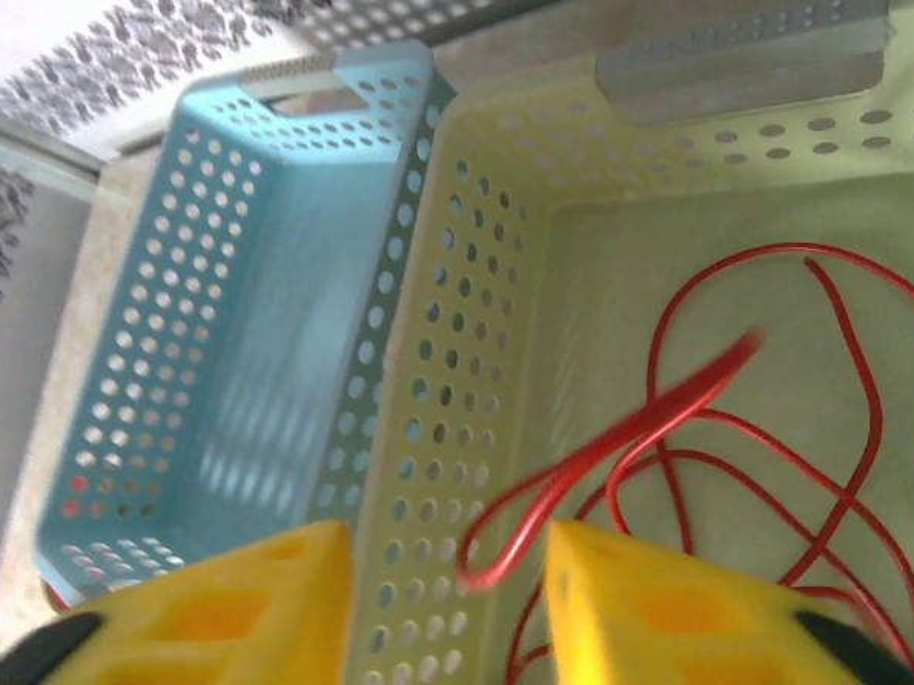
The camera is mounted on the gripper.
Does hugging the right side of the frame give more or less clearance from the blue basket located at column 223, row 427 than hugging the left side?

More

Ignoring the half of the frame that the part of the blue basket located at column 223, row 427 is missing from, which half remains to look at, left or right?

Left

